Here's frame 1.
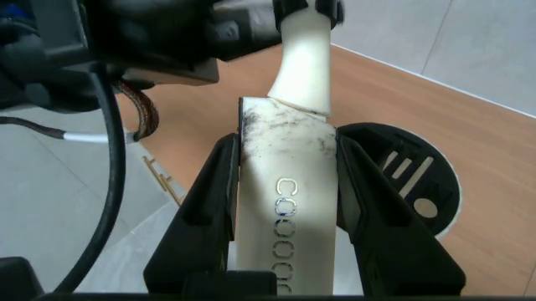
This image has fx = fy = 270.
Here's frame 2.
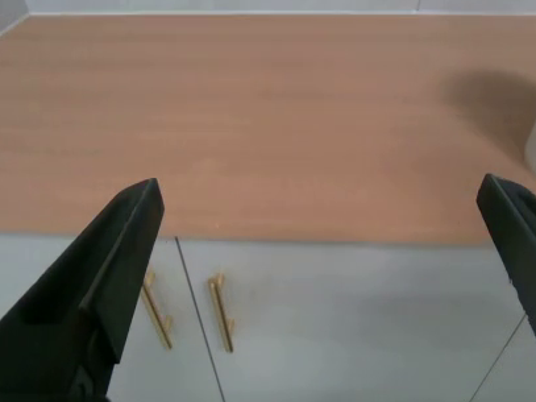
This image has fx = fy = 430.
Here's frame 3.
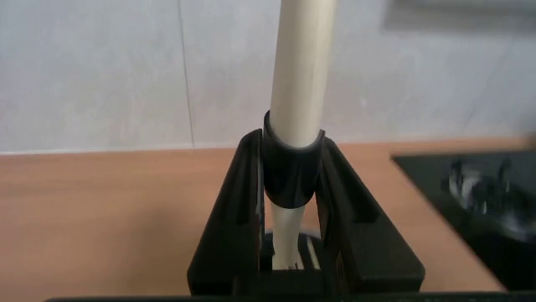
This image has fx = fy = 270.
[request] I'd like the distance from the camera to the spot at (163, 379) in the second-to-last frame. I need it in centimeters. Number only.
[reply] 71.2
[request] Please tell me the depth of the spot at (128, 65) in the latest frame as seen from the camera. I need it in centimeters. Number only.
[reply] 57.9
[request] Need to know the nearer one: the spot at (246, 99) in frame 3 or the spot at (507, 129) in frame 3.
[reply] spot at (246, 99) in frame 3
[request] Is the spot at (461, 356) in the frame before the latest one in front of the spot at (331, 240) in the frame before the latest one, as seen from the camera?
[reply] No.
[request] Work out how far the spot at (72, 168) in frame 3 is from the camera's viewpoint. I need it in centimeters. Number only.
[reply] 58.8
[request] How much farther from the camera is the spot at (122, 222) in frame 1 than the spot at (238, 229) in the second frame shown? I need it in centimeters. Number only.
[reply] 83.5
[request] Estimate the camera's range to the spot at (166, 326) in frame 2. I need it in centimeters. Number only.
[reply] 56.7
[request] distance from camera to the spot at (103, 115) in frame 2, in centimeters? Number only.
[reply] 59.2
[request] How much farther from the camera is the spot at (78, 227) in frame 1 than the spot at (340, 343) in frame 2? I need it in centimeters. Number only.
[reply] 51.9
